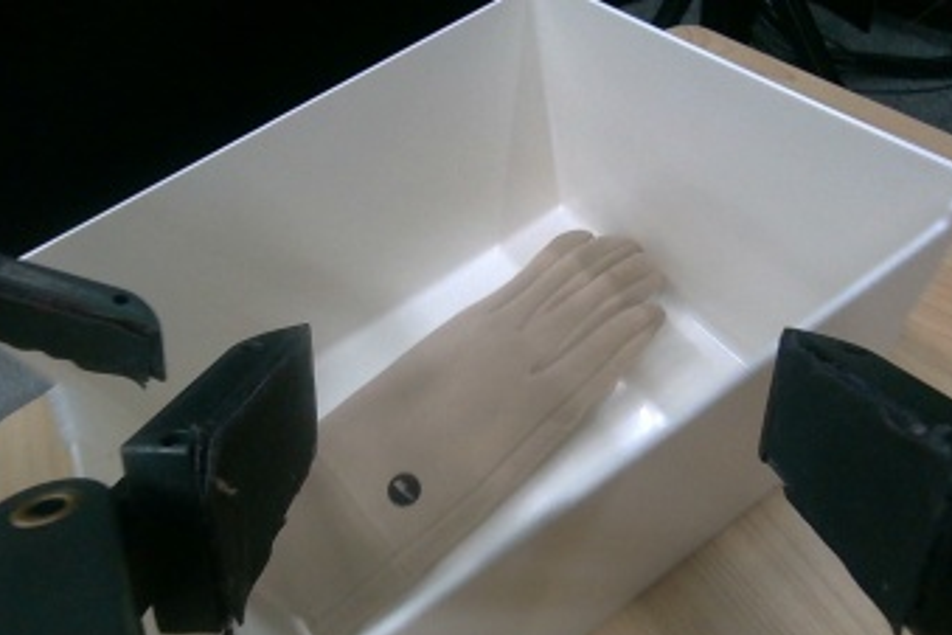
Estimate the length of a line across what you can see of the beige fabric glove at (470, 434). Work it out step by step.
Real size ≈ 8.3 cm
Edges: (400, 359), (517, 484)
Size in the image = √((517 - 400)² + (484 - 359)²) = 171 px
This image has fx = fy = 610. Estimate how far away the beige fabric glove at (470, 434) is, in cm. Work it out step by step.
Depth = focal length × real size / size in the image = 610 × 8.3 / 171 = 29.6 cm
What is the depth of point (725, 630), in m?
0.240
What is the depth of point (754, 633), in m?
0.238
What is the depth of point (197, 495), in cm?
6.3
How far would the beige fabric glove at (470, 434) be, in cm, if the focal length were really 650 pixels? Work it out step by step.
Depth = focal length × real size / size in the image = 650 × 8.3 / 171 = 31.5 cm
